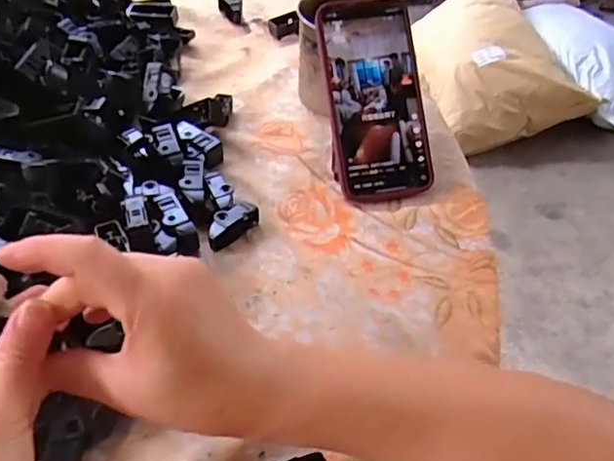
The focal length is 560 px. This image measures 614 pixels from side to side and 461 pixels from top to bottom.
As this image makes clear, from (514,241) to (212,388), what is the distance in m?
1.35

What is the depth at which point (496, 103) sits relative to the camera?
55.14 inches

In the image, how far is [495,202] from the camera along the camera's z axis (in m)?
1.51

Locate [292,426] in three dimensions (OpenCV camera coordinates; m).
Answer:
(-0.007, 0.091, 0.263)

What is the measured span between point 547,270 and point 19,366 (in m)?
1.35

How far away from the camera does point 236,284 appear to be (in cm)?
39.9

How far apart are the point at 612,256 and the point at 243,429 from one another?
1.31 meters

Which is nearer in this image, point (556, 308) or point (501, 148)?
point (556, 308)

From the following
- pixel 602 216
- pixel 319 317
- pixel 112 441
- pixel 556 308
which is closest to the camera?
pixel 112 441

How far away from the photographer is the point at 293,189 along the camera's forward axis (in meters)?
0.46

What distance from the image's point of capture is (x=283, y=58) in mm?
584

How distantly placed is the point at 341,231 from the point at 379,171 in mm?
60

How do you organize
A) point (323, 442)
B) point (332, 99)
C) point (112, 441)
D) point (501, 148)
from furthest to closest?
point (501, 148)
point (332, 99)
point (112, 441)
point (323, 442)

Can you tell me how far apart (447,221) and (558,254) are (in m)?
1.06

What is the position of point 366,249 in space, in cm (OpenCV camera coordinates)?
(4.5, 1.4, 42.2)

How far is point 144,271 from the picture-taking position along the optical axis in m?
0.23

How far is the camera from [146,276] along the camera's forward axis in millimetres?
234

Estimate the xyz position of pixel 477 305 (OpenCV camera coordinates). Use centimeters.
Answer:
(11.8, 5.2, 39.0)

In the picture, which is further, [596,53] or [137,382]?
[596,53]

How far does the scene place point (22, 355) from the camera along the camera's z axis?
23.7 cm

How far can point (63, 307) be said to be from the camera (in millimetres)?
253

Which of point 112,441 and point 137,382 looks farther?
point 112,441

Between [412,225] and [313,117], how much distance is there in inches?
6.13
